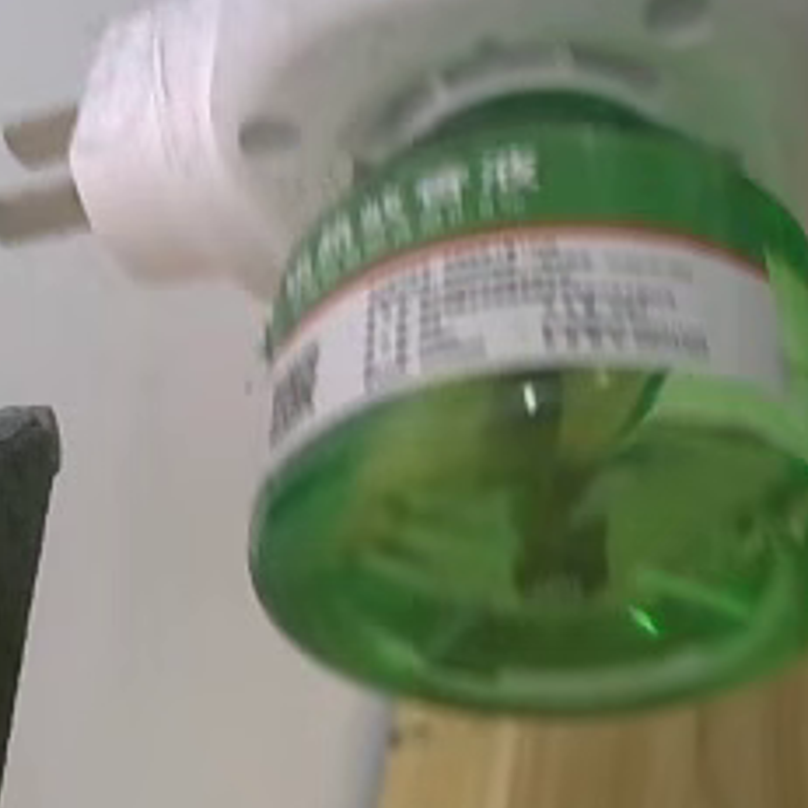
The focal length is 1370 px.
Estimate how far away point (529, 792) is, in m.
0.420
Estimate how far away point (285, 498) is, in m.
0.091
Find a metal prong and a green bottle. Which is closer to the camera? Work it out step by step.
Metal prong: pixel (19, 215), depth ≈ 14.2 cm
Green bottle: pixel (526, 348), depth ≈ 8.4 cm
Compare the depths: 8.4 < 14.2
Closer to the camera: green bottle
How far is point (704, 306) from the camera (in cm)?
8.8
